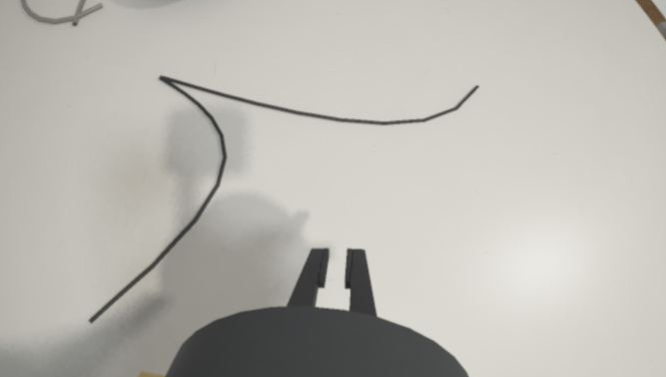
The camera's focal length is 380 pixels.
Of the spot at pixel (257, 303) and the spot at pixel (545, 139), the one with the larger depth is the spot at pixel (545, 139).
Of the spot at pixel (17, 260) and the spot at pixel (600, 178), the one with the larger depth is the spot at pixel (600, 178).
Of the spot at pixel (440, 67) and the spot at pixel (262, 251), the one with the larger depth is the spot at pixel (440, 67).
